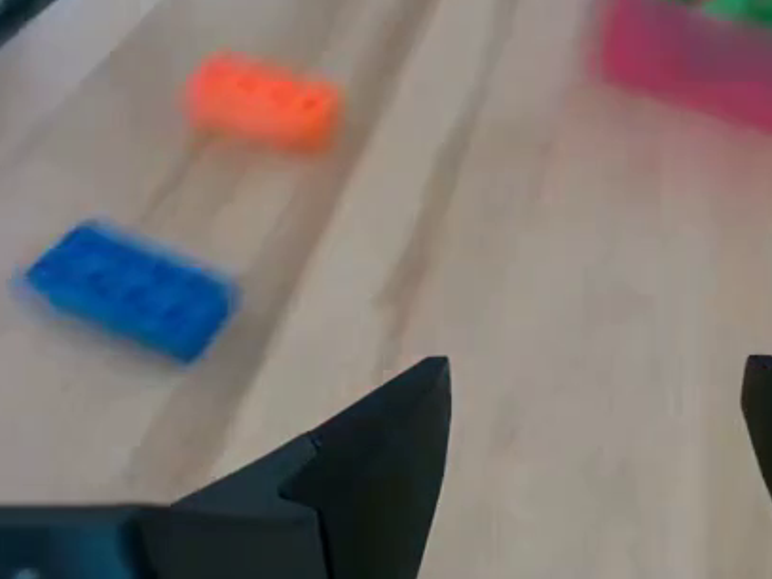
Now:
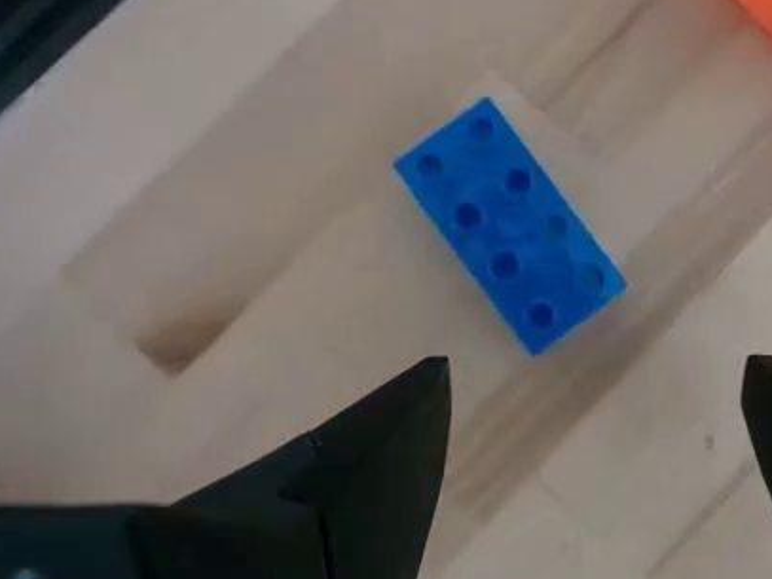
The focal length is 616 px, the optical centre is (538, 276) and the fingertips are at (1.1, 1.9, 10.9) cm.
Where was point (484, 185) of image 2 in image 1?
[103, 263]
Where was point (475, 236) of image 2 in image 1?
[106, 292]
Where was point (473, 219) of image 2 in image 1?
[100, 278]
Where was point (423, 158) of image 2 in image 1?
[45, 263]
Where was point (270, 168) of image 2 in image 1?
out of view
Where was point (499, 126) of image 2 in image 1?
[104, 231]
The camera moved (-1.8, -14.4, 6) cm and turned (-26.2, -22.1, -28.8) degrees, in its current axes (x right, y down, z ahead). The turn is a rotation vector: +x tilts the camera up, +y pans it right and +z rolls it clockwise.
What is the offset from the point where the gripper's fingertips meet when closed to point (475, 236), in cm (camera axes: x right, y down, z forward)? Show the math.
Same point in image 1: (106, 292)
Lens distortion: small
Corrected for the turn = (106, 292) rotated by (26.2, 22.1, 28.8) degrees = (465, -136)
Parallax in y = -136 - 236 = -372 px
Pixels from centre = -136 - 276 = -412 px
Depth = (focal length * move down - pixels from centre * move ahead) / parallax = (616 * (-14.4) - (-412) * 6) / (-372) = (-8870.4 - (-2472)) / (-372) = -6398.4 / (-372) = 17.2 cm
Right of the camera = (x - centre x) * depth / focal length = (475 - 538) * 17.2 / 616 = -1.8 cm
Down from the camera = (y - centre y) * depth / focal length = (236 - 276) * 17.2 / 616 = -1.1 cm
Offset = (right, down, depth) - fingertips = (-1.8, -1.1, 17.2) - (1.1, 1.9, 10.9) = (-2.9, -3.0, 6.3) cm
Between the fingers? no
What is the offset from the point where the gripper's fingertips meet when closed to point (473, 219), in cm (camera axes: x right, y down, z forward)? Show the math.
Same point in image 1: (100, 278)
Lens distortion: small
Corrected for the turn = (100, 278) rotated by (26.2, 22.1, 28.8) degrees = (464, -154)
Parallax in y = -154 - 219 = -373 px
Pixels from centre = -154 - 276 = -430 px
Depth = (focal length * move down - pixels from centre * move ahead) / parallax = (616 * (-14.4) - (-430) * 6) / (-373) = (-8870.4 - (-2580)) / (-373) = -6290.4 / (-373) = 16.9 cm
Right of the camera = (x - centre x) * depth / focal length = (473 - 538) * 16.9 / 616 = -1.8 cm
Down from the camera = (y - centre y) * depth / focal length = (219 - 276) * 16.9 / 616 = -1.6 cm
Offset = (right, down, depth) - fingertips = (-1.8, -1.6, 16.9) - (1.1, 1.9, 10.9) = (-2.9, -3.5, 6.0) cm
Between the fingers? no
